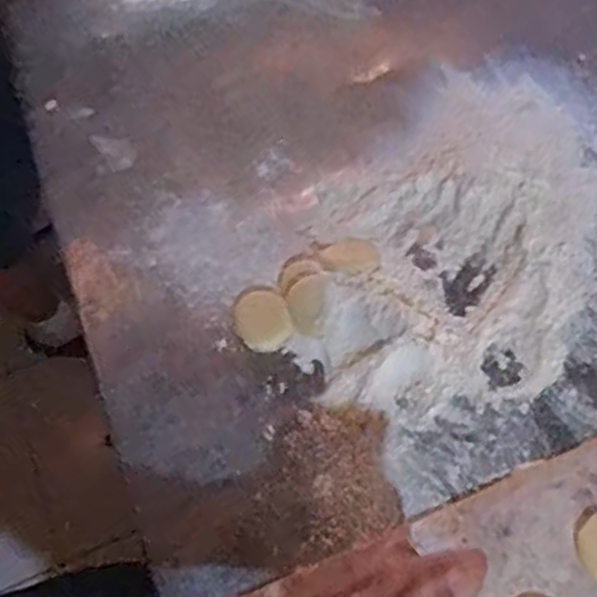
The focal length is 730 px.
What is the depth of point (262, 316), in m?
0.555
